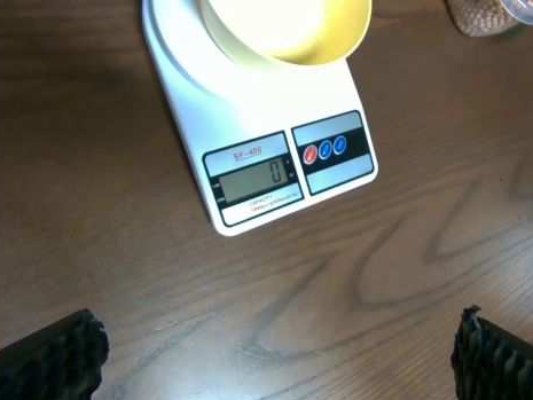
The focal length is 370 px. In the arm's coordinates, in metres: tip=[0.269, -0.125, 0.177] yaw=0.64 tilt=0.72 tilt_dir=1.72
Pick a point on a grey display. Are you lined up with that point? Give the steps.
Grey display: pixel (258, 178)
Spot straight below the gripper: (180, 291)
Error right in the image ≈ 0.049 m
Error up in the image ≈ 0.083 m
Image right, in the arm's axes = (cos(yaw), sin(yaw)) = (cos(0.64), sin(0.64)) = (0.802, 0.597)
Image up, in the arm's axes = (-sin(yaw), cos(yaw)) = (-0.597, 0.802)
Move = error right × image right + error up × image up = 0.049 × (0.802, 0.597) + 0.083 × (-0.597, 0.802) = (-0.010, 0.096) m
Target = tip + move = (0.269, -0.125) + (-0.010, 0.096) = (0.259, -0.029) m
Length of the move = √((-0.010)² + 0.096²) = 0.097 m
Lined up (within 0.02 m)? 0.097 ≥ 0.02, so no
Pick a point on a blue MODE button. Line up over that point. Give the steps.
Blue MODE button: pixel (339, 143)
Spot straight below the gripper: (180, 291)
Error right in the image ≈ 0.118 m
Error up in the image ≈ 0.119 m
Image right, in the arm's axes = (cos(yaw), sin(yaw)) = (cos(0.64), sin(0.64)) = (0.802, 0.597)
Image up, in the arm's axes = (-sin(yaw), cos(yaw)) = (-0.597, 0.802)
Move = error right × image right + error up × image up = 0.118 × (0.802, 0.597) + 0.119 × (-0.597, 0.802) = (0.024, 0.166) m
Target = tip + move = (0.269, -0.125) + (0.024, 0.166) = (0.293, 0.041) m
Length of the move = √(0.024² + 0.166²) = 0.168 m
Already lined up (within 0.02 m)? 0.168 ≥ 0.02, so no
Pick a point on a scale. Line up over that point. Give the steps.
Scale: pixel (273, 127)
Spot straight below the gripper: (180, 291)
Error right in the image ≈ 0.058 m
Error up in the image ≈ 0.121 m
Image right, in the arm's axes = (cos(yaw), sin(yaw)) = (cos(0.64), sin(0.64)) = (0.802, 0.597)
Image up, in the arm's axes = (-sin(yaw), cos(yaw)) = (-0.597, 0.802)
Move = error right × image right + error up × image up = 0.058 × (0.802, 0.597) + 0.121 × (-0.597, 0.802) = (-0.026, 0.132) m
Target = tip + move = (0.269, -0.125) + (-0.026, 0.132) = (0.243, 0.007) m
Length of the move = √((-0.026)² + 0.132²) = 0.135 m
Already lined up (within 0.02 m)? 0.135 ≥ 0.02, so no
